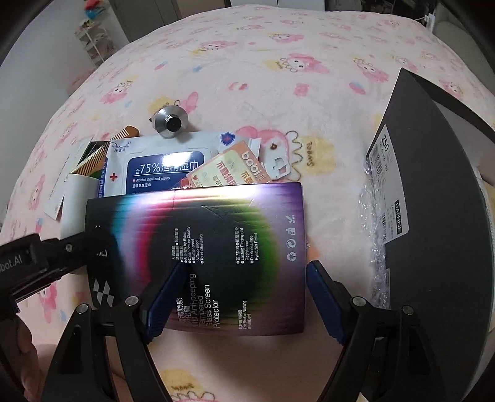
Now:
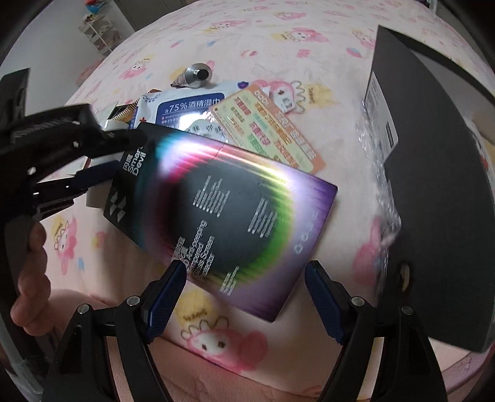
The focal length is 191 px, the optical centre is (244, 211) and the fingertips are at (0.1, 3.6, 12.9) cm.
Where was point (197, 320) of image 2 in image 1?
[185, 391]
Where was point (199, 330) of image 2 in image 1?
[187, 397]
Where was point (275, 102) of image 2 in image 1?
[266, 166]
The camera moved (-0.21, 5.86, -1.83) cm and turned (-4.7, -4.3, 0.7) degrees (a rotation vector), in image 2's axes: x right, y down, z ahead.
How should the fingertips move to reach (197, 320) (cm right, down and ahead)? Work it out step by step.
Match in image 1: (185, 391)
Lens distortion: too large to triangulate
Estimated depth: about 14.1 cm
Right of the camera: about -4.1 cm
Down from the camera: about 9.4 cm
Offset = (right, down, depth) - fingertips = (-4.1, 9.4, 14.1) - (0.1, 3.6, 12.9) = (-4.2, 5.8, 1.2) cm
Between the fingers? no
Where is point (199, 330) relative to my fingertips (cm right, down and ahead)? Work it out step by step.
Match in image 1: (187, 397)
Lens distortion: too large to triangulate
Estimated depth: about 13.9 cm
Right of the camera: about -4.0 cm
Down from the camera: about 10.3 cm
Offset = (right, down, depth) - fingertips = (-4.0, 10.3, 13.9) - (0.1, 3.6, 12.9) = (-4.1, 6.7, 1.0) cm
Between the fingers? no
